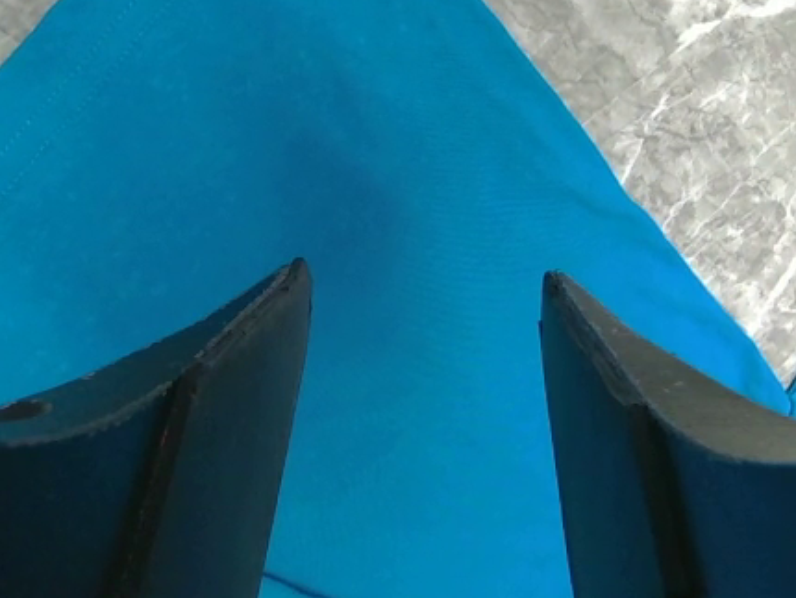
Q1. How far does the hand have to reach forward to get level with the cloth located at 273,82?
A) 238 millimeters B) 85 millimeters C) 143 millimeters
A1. B

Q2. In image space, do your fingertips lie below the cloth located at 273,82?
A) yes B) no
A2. A

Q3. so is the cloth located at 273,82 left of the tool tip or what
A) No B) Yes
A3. B

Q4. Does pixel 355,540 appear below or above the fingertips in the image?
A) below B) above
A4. A

